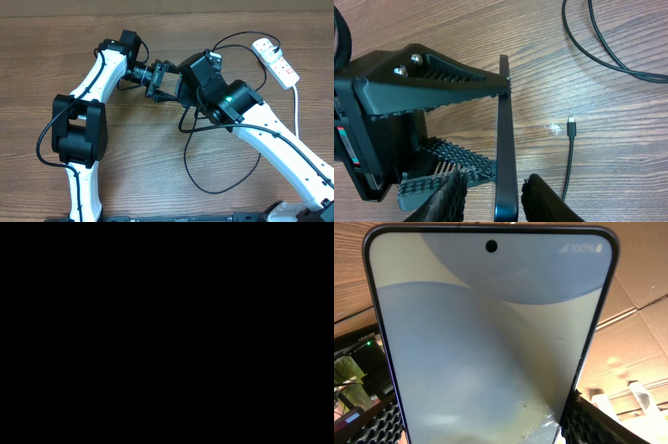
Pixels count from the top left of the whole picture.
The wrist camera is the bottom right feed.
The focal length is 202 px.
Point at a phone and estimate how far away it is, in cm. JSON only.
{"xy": [487, 339], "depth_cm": 7.4}
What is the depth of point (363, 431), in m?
0.060
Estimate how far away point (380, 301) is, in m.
0.068
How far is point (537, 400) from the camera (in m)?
0.088
